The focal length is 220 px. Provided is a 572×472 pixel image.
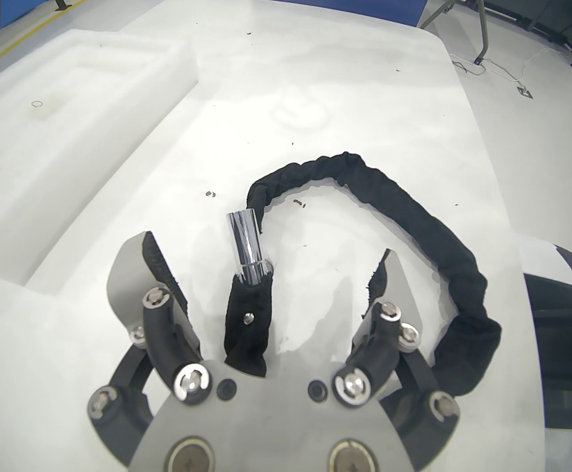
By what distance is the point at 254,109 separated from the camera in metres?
0.253

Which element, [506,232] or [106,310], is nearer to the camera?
[106,310]

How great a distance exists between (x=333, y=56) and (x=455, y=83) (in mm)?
195

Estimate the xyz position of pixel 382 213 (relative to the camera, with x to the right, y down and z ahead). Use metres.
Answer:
(0.098, -0.024, 0.190)

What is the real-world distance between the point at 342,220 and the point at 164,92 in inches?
9.41

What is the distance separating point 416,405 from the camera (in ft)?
0.204

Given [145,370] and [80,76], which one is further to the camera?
[80,76]

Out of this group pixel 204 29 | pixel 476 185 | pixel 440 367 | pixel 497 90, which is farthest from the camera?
pixel 497 90

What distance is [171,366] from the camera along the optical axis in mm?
65

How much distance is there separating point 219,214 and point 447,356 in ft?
0.633

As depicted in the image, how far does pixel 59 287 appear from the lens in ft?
0.500

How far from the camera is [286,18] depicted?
385mm

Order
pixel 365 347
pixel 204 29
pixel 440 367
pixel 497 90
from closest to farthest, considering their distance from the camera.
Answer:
1. pixel 365 347
2. pixel 440 367
3. pixel 204 29
4. pixel 497 90

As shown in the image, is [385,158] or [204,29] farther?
[204,29]

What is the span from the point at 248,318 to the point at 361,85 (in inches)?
13.30

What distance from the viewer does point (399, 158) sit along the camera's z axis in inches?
8.94

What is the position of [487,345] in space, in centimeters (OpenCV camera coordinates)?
(13.0, 6.4, 12.0)

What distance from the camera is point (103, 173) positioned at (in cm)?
19.2

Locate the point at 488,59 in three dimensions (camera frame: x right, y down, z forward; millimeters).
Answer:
(2020, -1699, 1746)

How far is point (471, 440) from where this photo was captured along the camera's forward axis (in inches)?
4.75

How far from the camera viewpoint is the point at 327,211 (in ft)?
0.631

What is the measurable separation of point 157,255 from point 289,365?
10.7 cm

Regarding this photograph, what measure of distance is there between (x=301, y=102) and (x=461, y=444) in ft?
1.137
